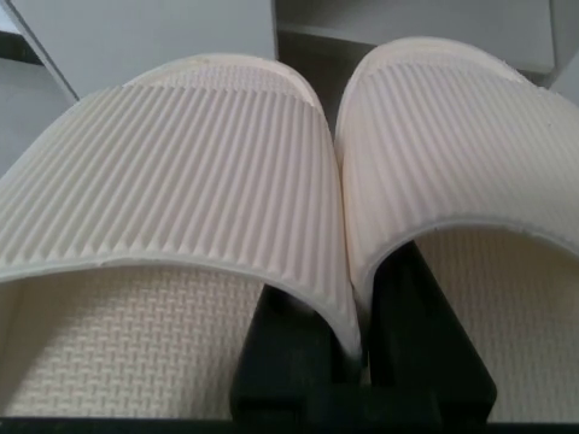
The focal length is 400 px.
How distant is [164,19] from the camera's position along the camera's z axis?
0.347m

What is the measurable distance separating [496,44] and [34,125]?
0.841 meters

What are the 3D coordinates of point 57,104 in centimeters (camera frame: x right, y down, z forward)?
(-47.7, -23.3, 84.6)

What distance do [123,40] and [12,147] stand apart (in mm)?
567

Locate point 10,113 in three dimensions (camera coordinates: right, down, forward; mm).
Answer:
(-569, -211, 843)

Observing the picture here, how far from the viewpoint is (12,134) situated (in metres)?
0.818

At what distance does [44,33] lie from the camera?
398mm

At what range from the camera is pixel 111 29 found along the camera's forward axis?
0.371m

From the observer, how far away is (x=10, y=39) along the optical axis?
83.3cm

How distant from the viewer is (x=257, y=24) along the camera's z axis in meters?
0.324

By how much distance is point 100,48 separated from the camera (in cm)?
39.6

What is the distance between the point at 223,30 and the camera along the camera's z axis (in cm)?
33.9

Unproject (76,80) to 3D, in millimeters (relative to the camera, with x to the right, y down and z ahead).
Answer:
(-232, -150, 447)

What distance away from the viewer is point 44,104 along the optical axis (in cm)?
85.1
